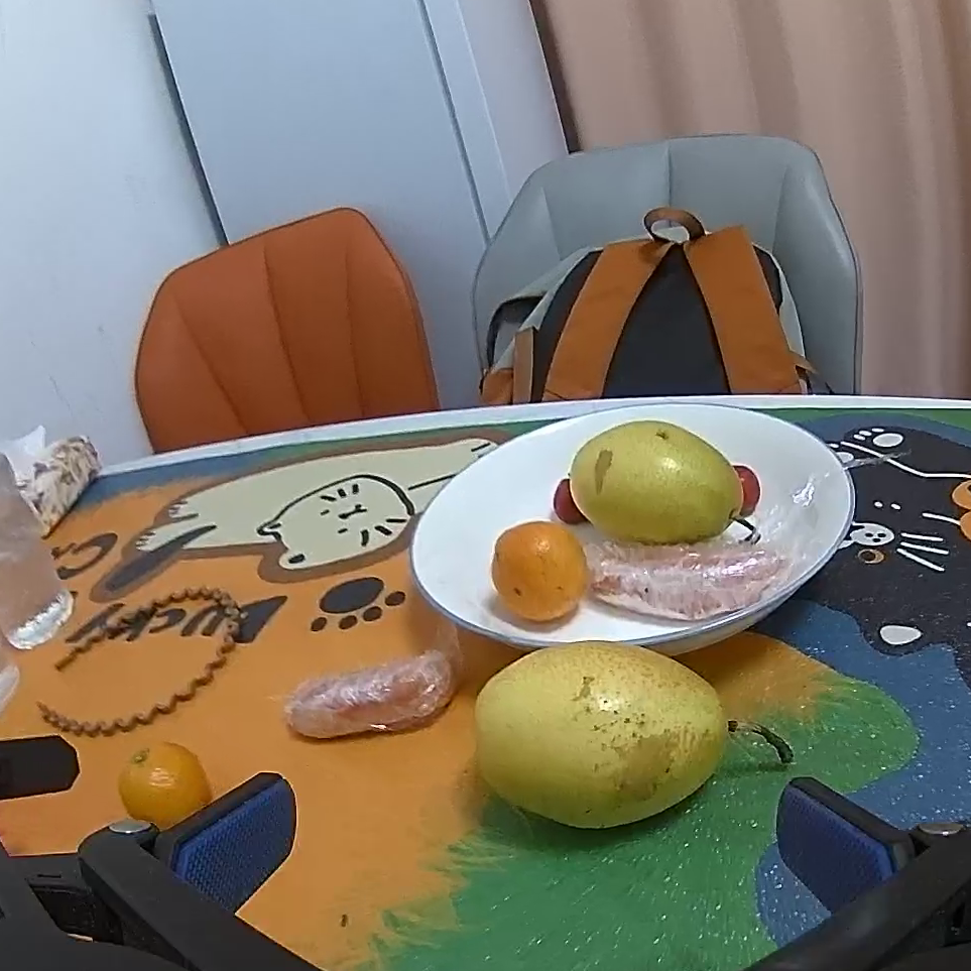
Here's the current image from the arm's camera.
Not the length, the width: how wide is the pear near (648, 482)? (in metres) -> About 0.078 m
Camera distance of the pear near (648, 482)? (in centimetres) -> About 32.4 cm
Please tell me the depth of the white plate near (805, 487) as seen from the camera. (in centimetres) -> About 32.9 cm
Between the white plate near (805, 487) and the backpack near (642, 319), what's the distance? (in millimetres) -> About 466 mm
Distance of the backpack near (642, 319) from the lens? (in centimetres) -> About 73.1 cm
